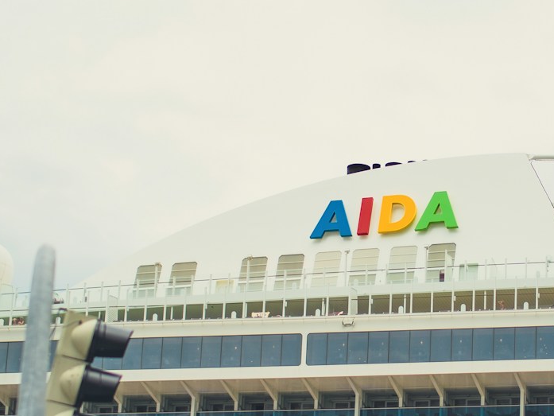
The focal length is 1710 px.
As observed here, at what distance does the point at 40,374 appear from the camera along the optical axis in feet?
53.2

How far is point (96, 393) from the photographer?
16.4 meters

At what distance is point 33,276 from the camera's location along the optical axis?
1713 centimetres

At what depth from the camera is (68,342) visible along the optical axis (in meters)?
16.6

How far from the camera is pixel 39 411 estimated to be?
1618 centimetres

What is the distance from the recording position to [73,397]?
644 inches

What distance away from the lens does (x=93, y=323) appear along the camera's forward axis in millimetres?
16405

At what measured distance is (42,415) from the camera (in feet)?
54.1
